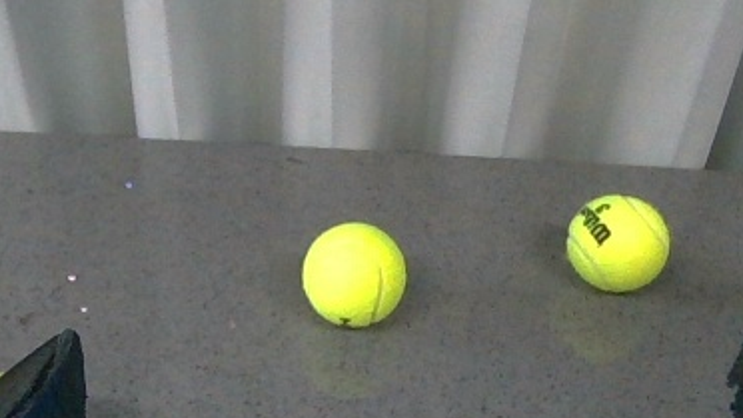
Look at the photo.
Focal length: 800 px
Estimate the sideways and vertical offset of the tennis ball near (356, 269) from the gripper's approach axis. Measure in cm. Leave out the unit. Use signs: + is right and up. 0.8, -21.6
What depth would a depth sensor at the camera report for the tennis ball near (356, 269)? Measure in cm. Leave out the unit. 49.7
